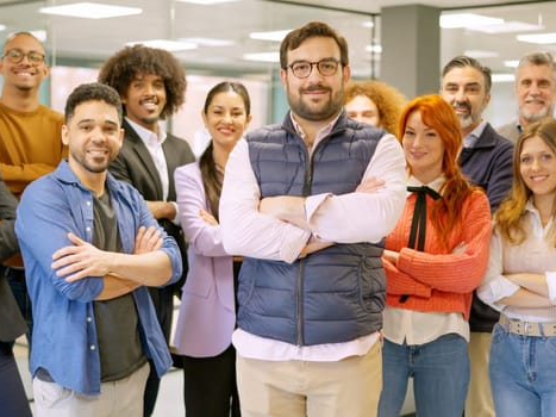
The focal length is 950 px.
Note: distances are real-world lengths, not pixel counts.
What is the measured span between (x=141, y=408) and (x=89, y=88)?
3.53 ft

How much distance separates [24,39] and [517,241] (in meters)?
2.36

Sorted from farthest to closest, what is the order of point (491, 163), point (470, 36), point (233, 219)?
point (470, 36) → point (491, 163) → point (233, 219)

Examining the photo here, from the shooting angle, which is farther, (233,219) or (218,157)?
(218,157)

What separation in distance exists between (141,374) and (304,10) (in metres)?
4.90

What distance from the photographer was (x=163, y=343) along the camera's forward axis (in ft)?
10.5

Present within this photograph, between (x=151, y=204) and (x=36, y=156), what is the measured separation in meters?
0.58

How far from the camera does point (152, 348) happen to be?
10.3ft

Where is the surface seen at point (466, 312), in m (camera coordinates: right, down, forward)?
(0.66, 0.37, 3.38)

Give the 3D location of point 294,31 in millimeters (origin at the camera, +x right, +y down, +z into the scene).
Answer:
(53, -563, 3040)

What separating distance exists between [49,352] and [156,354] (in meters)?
0.37

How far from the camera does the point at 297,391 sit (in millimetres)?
2921

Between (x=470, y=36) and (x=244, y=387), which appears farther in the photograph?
(x=470, y=36)

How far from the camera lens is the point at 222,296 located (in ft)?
12.1

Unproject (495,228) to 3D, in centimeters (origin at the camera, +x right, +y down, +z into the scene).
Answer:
(78, 7, 342)

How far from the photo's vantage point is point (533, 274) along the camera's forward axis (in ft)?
10.9

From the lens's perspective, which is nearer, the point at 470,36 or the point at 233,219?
the point at 233,219

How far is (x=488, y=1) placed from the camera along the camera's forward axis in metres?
7.22

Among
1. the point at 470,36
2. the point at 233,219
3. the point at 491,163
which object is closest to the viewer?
the point at 233,219

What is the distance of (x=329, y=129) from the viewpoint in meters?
2.99

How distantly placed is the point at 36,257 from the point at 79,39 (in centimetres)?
300

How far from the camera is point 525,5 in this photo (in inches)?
281

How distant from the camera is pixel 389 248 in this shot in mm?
3425
